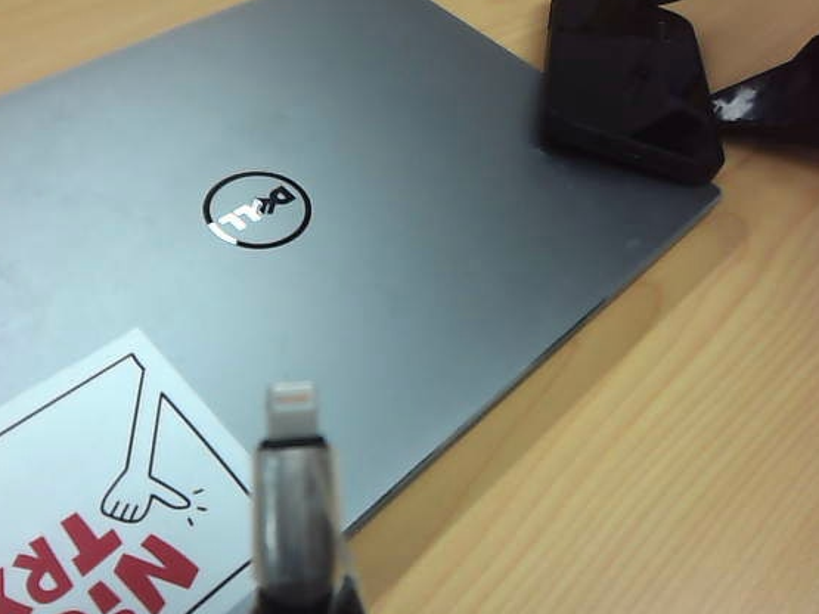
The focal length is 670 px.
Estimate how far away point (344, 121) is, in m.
0.289
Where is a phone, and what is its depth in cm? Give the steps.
Position in the image: (626, 93)
Opposite edges: (548, 57), (711, 107)
Apparent size = sqrt((711 - 548)^2 + (107 - 57)^2) = 170 px
Actual size ≈ 7.8 cm
Depth = focal length * actual size / apparent size = 670 * 7.8 / 170 = 30.7 cm
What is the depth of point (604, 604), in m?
0.204
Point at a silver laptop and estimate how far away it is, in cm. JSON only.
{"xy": [306, 183], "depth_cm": 26.5}
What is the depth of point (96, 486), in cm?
18.9
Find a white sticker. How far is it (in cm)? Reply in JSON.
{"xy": [73, 533], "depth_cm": 18.1}
